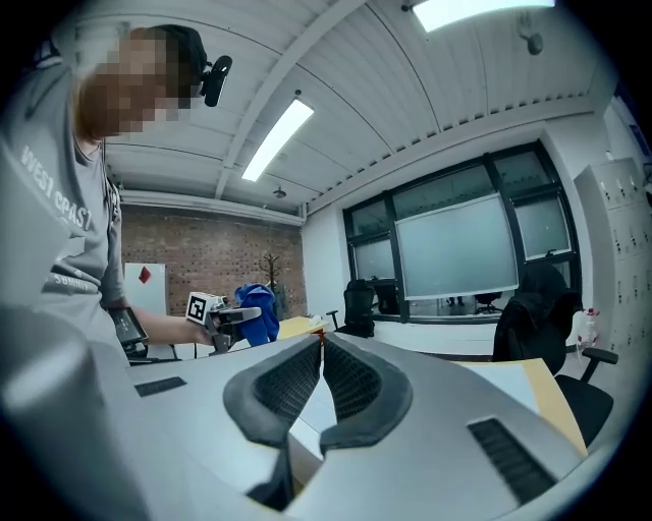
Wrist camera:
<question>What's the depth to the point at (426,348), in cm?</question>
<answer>173.5</answer>
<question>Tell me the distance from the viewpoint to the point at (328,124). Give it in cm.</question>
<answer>148.2</answer>
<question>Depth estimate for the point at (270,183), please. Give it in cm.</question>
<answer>253.1</answer>
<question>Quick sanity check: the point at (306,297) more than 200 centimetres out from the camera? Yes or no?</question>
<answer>yes</answer>
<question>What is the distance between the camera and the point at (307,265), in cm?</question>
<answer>360.9</answer>
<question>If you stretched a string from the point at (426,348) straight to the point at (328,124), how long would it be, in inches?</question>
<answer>125.0</answer>
